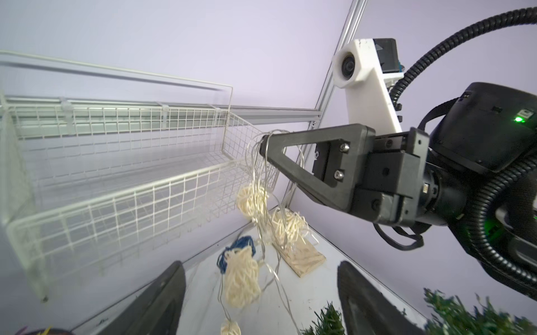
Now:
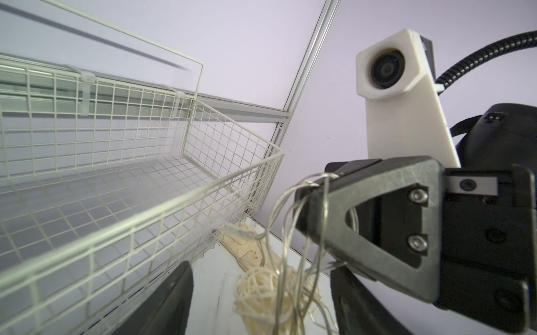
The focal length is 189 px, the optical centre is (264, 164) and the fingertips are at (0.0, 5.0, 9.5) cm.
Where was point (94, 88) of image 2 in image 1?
[169, 113]
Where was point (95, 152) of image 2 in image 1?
[169, 151]
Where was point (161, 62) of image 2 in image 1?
[208, 89]
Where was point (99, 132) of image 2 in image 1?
[171, 138]
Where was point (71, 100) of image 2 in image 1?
[158, 121]
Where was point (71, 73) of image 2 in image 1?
[158, 106]
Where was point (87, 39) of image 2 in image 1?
[166, 85]
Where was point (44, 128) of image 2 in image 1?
[146, 138]
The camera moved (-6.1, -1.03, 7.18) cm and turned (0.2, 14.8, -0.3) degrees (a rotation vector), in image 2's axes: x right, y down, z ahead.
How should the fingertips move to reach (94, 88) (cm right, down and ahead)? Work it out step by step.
In image 1: (169, 113)
Lens distortion: small
Without the rotation = (169, 113) rotated by (-0.2, -14.8, 0.3) degrees = (97, 103)
Shift in y = 103 - 88 = 15 px
Pixels from centre = 103 - 164 = -61 px
Depth = (focal length * move down - pixels from centre * move ahead) / shift = (189 * (-1.03) - (-61) * 7.18) / 15 = (-194.67 - (-437.98)) / 15 = 243.31 / 15 = 16.2 cm
Right of the camera ≈ -14.6 cm
Down from the camera ≈ -6.2 cm
From the fingertips = (right, down, depth) - fingertips = (-14.6, -6.2, 16.2) - (0.0, 5.0, 9.5) = (-14.6, -11.2, 6.7) cm
Between the fingers? no
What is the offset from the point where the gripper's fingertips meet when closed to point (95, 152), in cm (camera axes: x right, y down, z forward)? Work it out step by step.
In image 1: (169, 151)
Lens distortion: small
Without the rotation = (169, 151) rotated by (-0.2, -14.8, 0.3) degrees = (97, 148)
Shift in y = 148 - 152 = -4 px, too small to triangulate
Depth ≈ 20.1 cm
Right of the camera = (x - centre x) * depth / focal length = (95 - 264) * 20.1 / 189 = -18.0 cm
Down from the camera = (y - centre y) * depth / focal length = (152 - 164) * 20.1 / 189 = -1.3 cm
From the fingertips = (right, down, depth) - fingertips = (-18.0, -1.3, 20.1) - (0.0, 5.0, 9.5) = (-18.0, -6.3, 10.6) cm
Between the fingers? no
